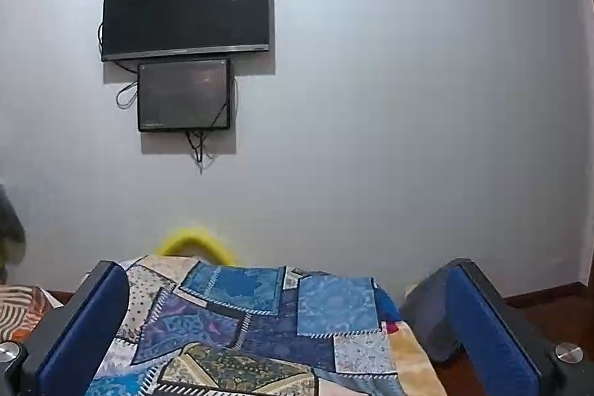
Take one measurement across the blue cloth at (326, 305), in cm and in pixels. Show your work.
True size: about 18.8 cm
Endpoints: (298, 305), (375, 305)
Size in the image = 375 - 298 = 77 px
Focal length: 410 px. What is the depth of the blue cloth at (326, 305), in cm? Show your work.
Depth = focal length * true size / size in the image = 410 * 18.8 / 77 = 100.1 cm
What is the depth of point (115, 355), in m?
0.677
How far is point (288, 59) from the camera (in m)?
1.658
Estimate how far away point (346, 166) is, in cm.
170.0
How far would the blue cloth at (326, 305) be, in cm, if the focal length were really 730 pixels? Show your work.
Depth = focal length * true size / size in the image = 730 * 18.8 / 77 = 178.2 cm
